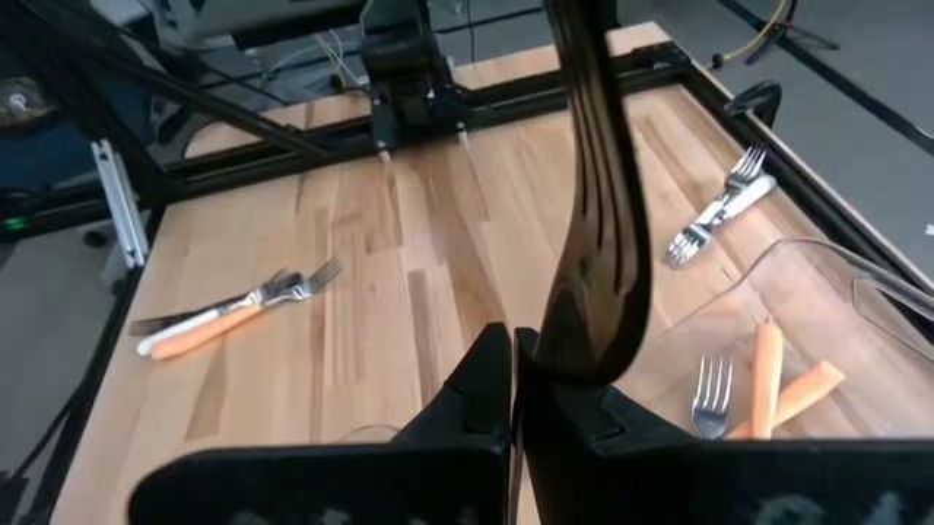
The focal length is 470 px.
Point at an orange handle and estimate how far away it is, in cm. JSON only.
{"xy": [186, 341], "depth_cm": 47.2}
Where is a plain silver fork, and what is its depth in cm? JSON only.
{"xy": [695, 235], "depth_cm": 46.1}
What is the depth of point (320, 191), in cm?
60.8
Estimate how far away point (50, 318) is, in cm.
169.8
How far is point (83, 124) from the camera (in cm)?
53.8
